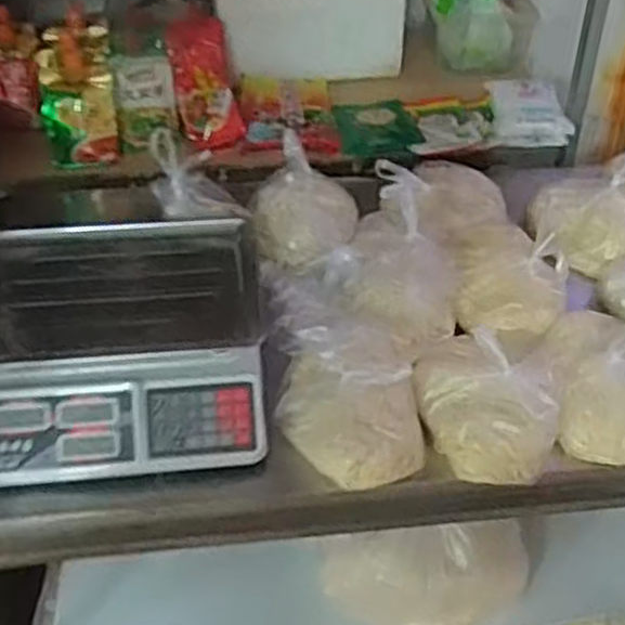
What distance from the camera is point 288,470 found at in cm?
94.8

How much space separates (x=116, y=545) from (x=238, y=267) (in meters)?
0.340

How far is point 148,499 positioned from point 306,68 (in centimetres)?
96.4

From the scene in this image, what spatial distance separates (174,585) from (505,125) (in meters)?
0.895

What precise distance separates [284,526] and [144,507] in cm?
15.6

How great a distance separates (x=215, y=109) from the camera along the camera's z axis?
1382 mm

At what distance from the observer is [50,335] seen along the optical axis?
0.985 metres

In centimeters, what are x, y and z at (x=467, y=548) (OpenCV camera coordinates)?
(21.0, 32.0, 112.2)

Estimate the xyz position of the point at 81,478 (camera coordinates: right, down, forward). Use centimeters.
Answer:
(-24.5, 17.7, 90.5)

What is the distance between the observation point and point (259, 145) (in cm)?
136.2

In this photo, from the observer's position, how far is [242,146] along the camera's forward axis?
1.379 m

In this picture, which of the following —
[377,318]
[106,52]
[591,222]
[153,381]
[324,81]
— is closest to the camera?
[153,381]

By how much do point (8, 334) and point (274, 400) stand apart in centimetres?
32.2

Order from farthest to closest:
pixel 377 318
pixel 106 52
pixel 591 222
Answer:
pixel 106 52
pixel 591 222
pixel 377 318

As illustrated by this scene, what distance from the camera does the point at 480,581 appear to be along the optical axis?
1.145 m

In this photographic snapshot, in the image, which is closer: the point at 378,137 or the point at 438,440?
the point at 438,440

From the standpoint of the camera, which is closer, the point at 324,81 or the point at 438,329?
the point at 438,329

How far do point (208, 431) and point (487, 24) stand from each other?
1.030 meters

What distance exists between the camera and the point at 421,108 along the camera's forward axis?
1475mm

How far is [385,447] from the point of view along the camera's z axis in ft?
2.909

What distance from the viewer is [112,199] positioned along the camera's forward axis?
1.444m

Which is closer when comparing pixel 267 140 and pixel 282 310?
pixel 282 310

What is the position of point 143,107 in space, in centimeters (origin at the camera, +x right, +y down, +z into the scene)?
(-26.1, -31.7, 133.0)
